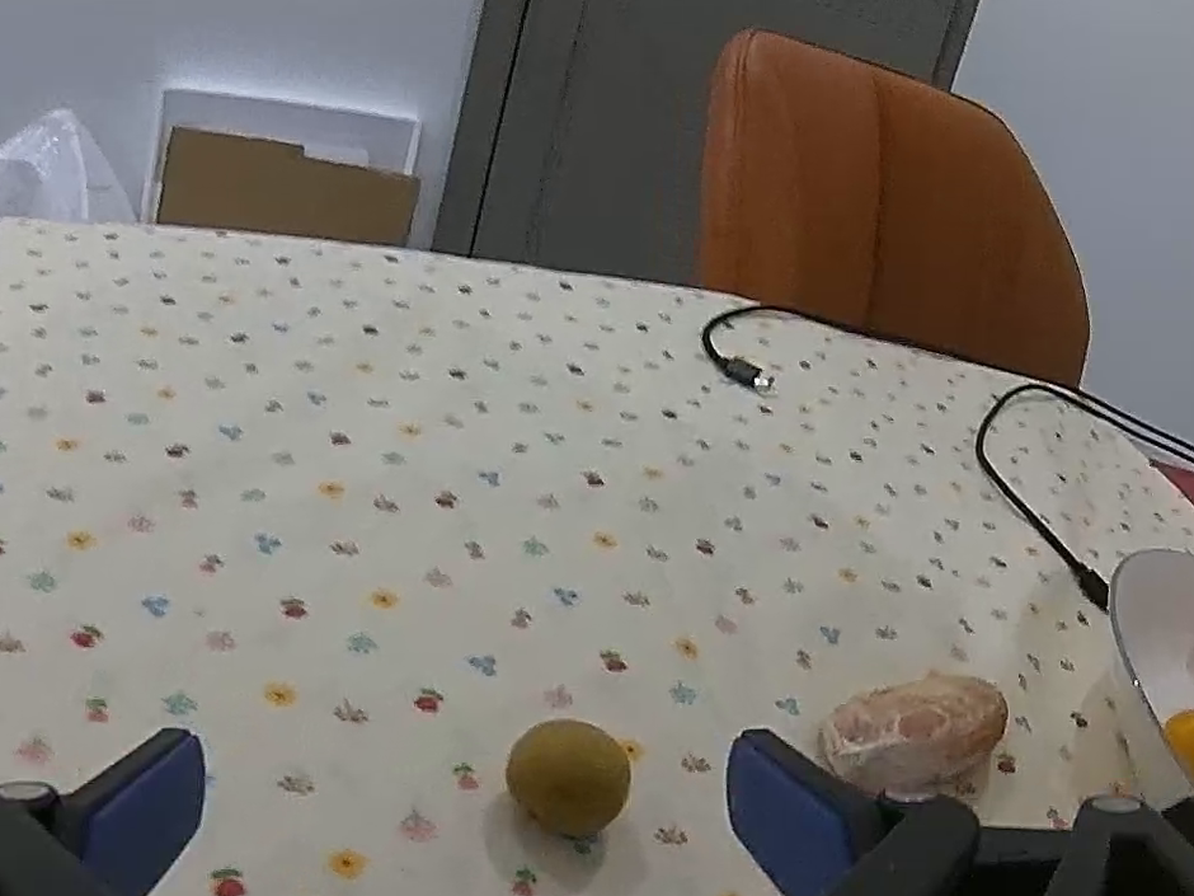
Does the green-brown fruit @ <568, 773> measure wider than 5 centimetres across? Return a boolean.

false

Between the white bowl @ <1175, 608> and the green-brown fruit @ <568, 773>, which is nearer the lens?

the green-brown fruit

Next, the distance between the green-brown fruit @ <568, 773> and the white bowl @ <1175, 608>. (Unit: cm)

29.2 centimetres

